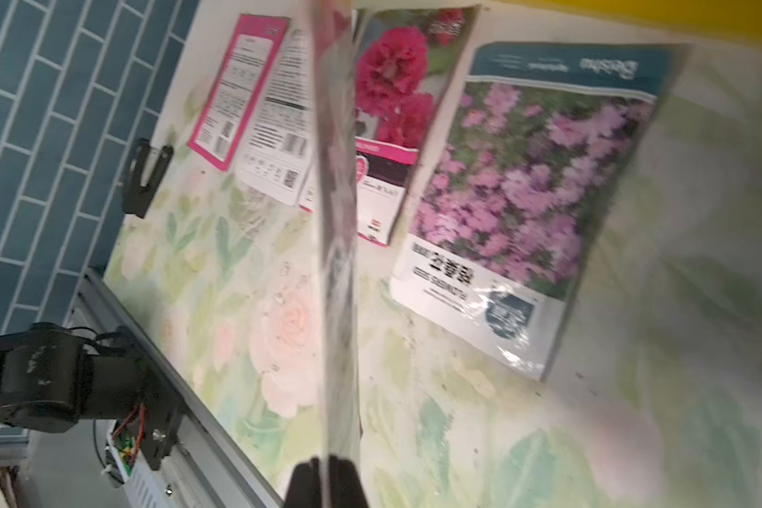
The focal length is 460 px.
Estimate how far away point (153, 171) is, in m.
0.650
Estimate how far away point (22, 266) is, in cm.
71.3
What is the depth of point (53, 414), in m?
0.438
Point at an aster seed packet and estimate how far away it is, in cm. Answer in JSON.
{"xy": [556, 105], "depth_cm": 27.0}
